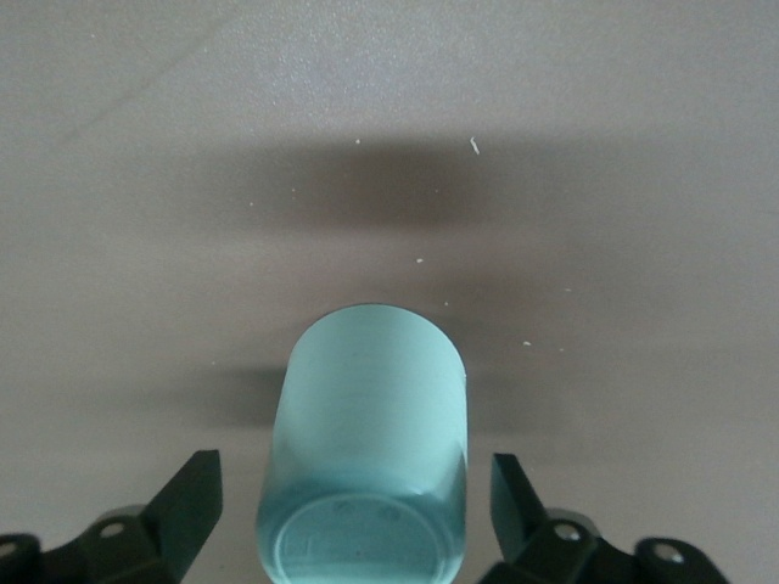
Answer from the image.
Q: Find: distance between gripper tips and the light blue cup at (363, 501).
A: approx 5.1 centimeters
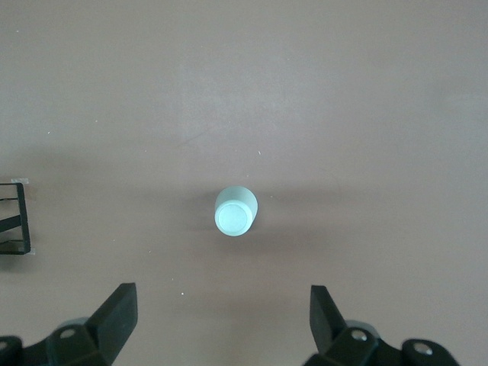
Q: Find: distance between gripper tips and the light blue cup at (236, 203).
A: approx 27.6 centimeters
